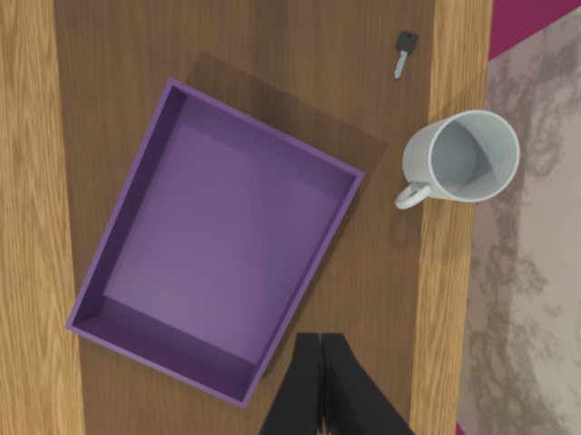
Measured from the camera, the key at pixel (404, 49) is 0.371 m away.
The range from the camera to the mug at pixel (460, 159) is 0.385 m.
Along the camera's viewing axis, the tray at pixel (211, 244) is 0.402 m out.
In this image, the depth of the spot at pixel (526, 434) is roughly 0.555 m.
The mug at pixel (460, 159) and the key at pixel (404, 49) are 0.146 m apart.
